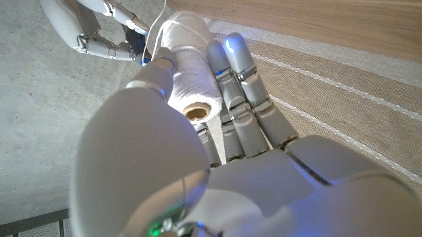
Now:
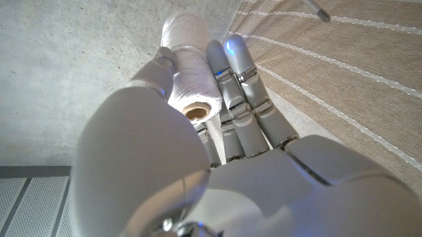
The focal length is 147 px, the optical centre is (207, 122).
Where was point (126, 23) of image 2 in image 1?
[38, 45]
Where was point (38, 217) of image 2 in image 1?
out of view
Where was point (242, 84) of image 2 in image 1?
moved
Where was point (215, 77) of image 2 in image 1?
moved
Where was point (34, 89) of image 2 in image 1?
out of view
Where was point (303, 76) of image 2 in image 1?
hidden
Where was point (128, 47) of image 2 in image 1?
[44, 71]
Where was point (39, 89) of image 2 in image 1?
out of view
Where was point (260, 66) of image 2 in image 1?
hidden
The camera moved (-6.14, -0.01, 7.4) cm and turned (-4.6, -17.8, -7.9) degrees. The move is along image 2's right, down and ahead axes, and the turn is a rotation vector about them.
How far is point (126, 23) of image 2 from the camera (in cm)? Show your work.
Same point in image 1: (38, 45)
Lens distortion: small, but non-square pixels can throw off triangulation
Depth: about 75.2 cm
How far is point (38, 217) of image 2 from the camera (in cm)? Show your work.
Same point in image 1: out of view, so can't triangulate
Depth: about 86.2 cm
